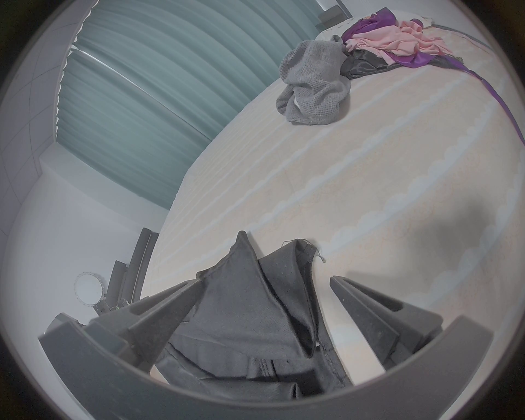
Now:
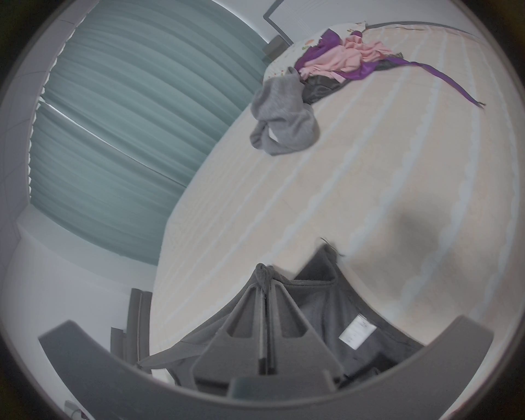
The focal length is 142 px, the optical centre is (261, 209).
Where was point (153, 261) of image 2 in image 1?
[167, 206]
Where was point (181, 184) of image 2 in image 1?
[208, 138]
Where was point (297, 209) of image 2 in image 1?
[294, 187]
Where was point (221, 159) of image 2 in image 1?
[248, 119]
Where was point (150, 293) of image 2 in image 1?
[157, 234]
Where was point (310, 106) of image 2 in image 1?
[349, 80]
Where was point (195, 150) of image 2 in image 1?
[229, 107]
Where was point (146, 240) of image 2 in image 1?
[165, 186]
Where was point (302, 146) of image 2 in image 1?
[323, 120]
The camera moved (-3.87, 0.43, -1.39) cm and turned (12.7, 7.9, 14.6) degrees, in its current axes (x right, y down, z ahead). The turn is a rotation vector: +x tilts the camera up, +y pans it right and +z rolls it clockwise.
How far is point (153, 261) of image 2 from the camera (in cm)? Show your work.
Match in image 1: (167, 206)
Lens distortion: too large to triangulate
Depth ≈ 192.3 cm
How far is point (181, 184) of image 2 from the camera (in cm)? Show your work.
Match in image 1: (208, 138)
Lens distortion: too large to triangulate
Depth ≈ 142.9 cm
